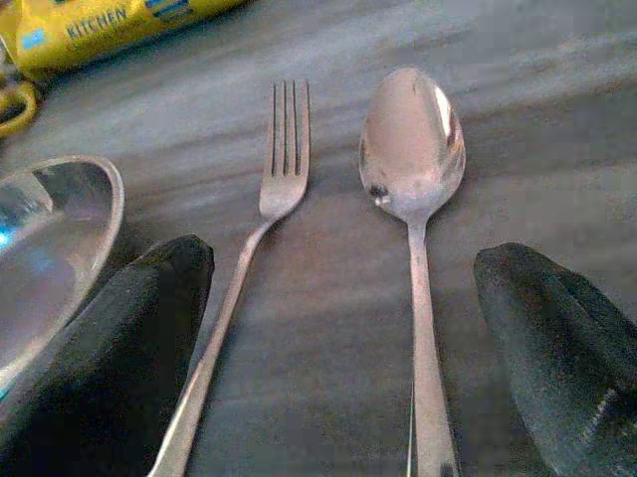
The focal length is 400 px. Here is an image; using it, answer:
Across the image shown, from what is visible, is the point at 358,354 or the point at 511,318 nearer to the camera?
the point at 511,318

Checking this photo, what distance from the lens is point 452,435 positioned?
0.092 m

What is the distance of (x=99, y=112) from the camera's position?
0.301 meters

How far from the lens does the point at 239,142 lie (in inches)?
7.98

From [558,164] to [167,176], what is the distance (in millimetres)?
173

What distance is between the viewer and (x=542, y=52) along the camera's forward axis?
16.3 cm

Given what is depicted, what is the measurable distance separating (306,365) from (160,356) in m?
0.055

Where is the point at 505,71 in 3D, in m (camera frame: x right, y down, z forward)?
(0.078, -0.066, 0.164)

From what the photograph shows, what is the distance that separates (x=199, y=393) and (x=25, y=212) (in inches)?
5.99

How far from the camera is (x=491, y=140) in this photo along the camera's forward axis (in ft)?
0.471

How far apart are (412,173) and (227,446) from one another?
0.331ft

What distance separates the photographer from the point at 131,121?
0.880ft

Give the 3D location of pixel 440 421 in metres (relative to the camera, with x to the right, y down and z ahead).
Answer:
(0.029, 0.045, 0.095)

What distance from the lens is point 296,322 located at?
0.416 ft

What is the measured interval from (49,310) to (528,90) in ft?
0.706

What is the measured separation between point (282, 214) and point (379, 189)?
0.040 metres

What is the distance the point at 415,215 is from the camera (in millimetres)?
134

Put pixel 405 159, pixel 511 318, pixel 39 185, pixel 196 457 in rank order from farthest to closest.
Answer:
1. pixel 39 185
2. pixel 405 159
3. pixel 196 457
4. pixel 511 318

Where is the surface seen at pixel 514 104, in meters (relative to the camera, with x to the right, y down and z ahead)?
(0.074, -0.048, 0.151)

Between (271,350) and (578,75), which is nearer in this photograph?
(271,350)

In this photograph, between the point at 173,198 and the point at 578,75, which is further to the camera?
the point at 173,198

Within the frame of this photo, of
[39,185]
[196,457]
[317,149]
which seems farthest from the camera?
[39,185]

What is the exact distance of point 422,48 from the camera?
197mm
